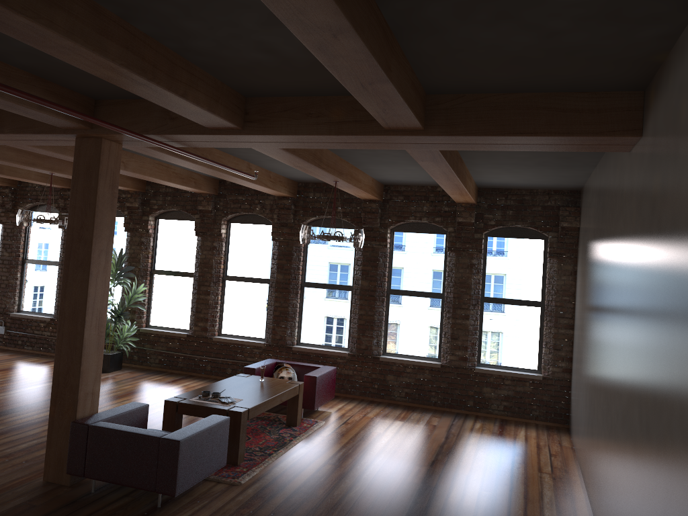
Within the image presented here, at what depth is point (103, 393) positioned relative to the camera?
8543 millimetres

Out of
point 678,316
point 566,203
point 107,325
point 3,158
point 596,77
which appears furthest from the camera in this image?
point 107,325

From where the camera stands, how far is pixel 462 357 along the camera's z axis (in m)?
8.95

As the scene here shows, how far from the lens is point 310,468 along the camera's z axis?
239 inches

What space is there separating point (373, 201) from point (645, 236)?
5824 millimetres

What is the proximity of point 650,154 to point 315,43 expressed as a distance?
2.24 meters

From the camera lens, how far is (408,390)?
30.0 ft

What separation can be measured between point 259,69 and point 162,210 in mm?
7134

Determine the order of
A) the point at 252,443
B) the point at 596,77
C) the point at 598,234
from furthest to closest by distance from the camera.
1. the point at 252,443
2. the point at 598,234
3. the point at 596,77

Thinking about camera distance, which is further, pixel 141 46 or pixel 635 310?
pixel 635 310

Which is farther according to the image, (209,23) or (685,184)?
(209,23)

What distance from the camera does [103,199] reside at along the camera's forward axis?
540cm

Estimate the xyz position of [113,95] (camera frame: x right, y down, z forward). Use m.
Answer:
(-1.95, -1.15, 5.03)

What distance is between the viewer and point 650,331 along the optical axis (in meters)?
3.38

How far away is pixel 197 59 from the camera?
395 centimetres

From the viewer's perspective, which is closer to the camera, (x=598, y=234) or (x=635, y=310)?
(x=635, y=310)

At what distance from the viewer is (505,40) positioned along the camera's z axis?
3.26m

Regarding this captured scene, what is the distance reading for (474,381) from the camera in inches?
349

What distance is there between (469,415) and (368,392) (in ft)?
5.21

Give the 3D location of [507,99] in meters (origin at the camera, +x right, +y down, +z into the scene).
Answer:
(1.16, -0.93, 4.20)

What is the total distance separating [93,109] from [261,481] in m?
3.74

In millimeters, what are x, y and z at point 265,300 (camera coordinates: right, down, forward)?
(-1332, 1195, 10132)

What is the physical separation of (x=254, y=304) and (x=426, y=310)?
2955 millimetres
